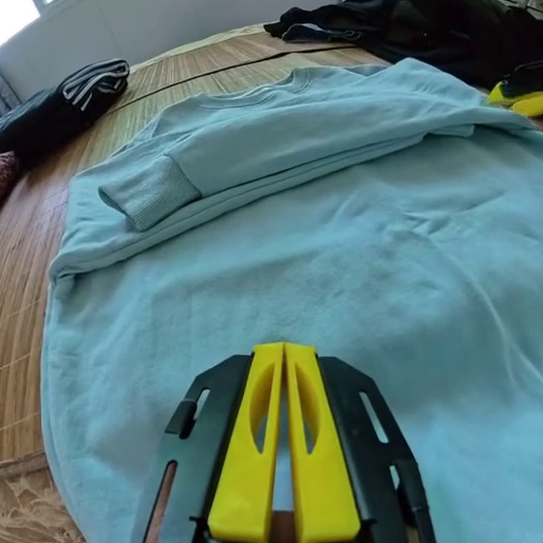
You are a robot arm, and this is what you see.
* **depth at the surface at column 176, row 394 (mm):** 223
* **the surface at column 171, row 286 camera range (mm):** 298
* **the surface at column 238, row 296 camera range (mm):** 274
